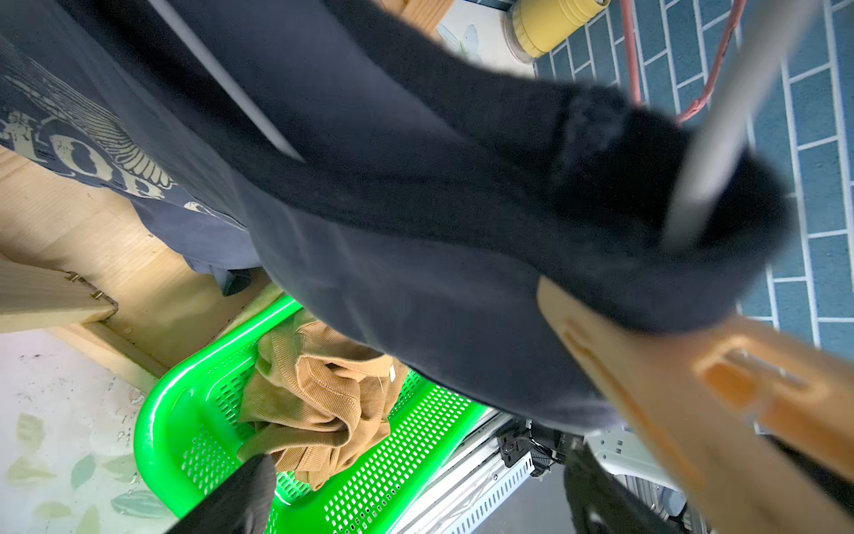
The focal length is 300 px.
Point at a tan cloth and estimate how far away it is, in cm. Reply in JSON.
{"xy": [321, 388], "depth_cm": 30.3}
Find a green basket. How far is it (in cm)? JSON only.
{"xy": [191, 436], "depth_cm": 28.4}
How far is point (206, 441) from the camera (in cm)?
30.5
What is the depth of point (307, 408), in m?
0.310
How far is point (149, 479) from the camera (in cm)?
23.2
